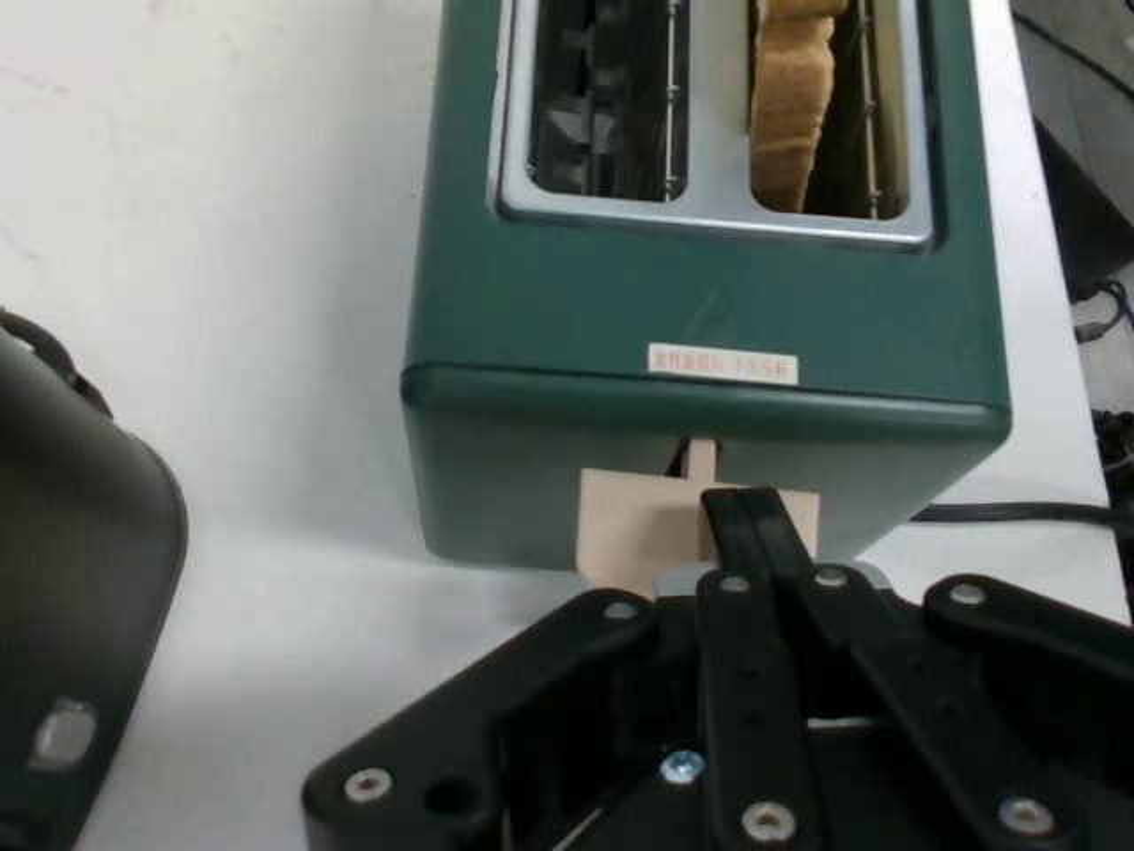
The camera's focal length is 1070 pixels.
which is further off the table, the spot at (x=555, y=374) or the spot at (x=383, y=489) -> the spot at (x=555, y=374)
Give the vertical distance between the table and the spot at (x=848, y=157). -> 13.3 cm
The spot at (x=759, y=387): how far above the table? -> 15.9 cm
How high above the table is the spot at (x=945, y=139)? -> 15.9 cm
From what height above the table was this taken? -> 35.5 cm
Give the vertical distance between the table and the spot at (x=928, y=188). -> 15.9 cm
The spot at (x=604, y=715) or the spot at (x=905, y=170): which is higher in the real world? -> the spot at (x=604, y=715)
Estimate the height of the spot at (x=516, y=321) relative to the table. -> 16.0 cm
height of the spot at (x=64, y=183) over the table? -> 0.0 cm
